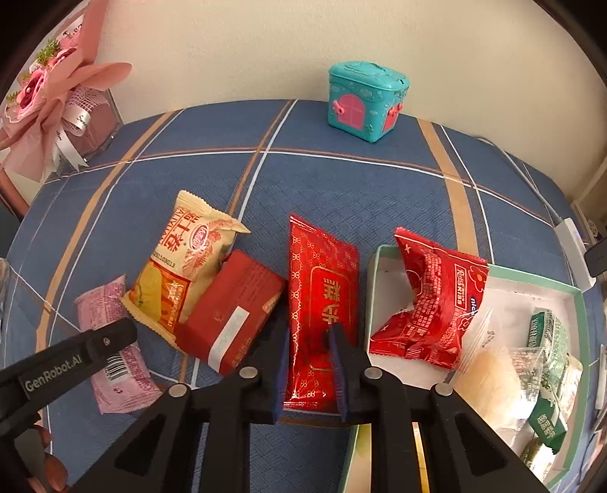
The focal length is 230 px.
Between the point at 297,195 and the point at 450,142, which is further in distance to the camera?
the point at 450,142

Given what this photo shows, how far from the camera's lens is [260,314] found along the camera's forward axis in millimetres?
131

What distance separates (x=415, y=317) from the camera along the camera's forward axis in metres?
0.113

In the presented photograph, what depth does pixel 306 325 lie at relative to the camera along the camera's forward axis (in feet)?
0.390

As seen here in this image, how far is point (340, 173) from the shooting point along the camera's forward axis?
21.0 centimetres

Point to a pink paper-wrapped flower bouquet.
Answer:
(42, 95)

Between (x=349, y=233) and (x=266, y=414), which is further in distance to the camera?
(x=349, y=233)

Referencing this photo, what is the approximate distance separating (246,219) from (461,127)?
1.254 ft

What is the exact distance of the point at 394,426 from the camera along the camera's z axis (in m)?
0.050

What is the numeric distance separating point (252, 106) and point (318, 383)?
360 millimetres

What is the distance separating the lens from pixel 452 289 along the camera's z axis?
11.0 centimetres

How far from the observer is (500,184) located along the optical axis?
223 millimetres

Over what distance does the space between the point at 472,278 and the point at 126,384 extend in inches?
8.98

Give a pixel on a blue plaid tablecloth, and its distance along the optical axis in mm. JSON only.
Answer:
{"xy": [342, 182], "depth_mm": 203}

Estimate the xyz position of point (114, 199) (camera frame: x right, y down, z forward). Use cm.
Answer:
(-23.5, -8.3, 20.4)

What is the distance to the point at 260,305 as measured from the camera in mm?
133

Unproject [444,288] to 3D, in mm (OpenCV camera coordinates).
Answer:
(73, 11, 110)

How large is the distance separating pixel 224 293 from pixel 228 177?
131 mm

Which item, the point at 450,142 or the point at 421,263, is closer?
the point at 421,263

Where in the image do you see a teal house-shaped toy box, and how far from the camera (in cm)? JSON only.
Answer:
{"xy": [366, 101], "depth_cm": 19.5}
